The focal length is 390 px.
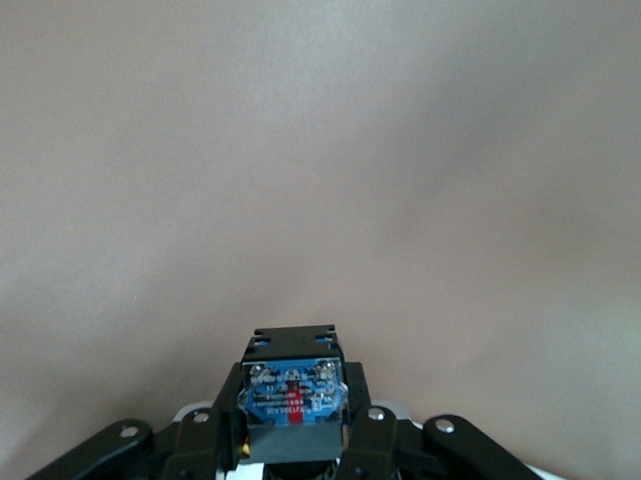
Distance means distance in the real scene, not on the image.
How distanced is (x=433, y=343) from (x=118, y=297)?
0.31 meters

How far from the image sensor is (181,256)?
13.62 inches

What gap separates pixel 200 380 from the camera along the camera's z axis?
36.8 cm

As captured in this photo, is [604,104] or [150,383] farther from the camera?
[604,104]

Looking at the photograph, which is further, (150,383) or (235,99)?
(150,383)

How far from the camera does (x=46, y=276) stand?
0.33 meters

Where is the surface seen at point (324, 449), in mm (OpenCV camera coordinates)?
(0, 65, 120)

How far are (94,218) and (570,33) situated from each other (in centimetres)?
47.0

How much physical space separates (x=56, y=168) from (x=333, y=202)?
0.23m

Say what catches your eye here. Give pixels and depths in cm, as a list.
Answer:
- bare brown table (321,171): 35.3 cm
- button (292,399): 12.1 cm

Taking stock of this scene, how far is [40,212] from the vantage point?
1.054ft

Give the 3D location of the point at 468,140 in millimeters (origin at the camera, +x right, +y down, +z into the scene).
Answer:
(140, -97, 371)

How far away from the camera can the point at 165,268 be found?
13.60 inches

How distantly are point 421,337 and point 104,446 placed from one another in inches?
13.39

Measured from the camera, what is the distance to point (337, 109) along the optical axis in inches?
13.64

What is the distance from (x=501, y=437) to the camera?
1.434 ft

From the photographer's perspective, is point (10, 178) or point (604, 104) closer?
point (10, 178)

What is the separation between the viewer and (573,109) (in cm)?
38.3
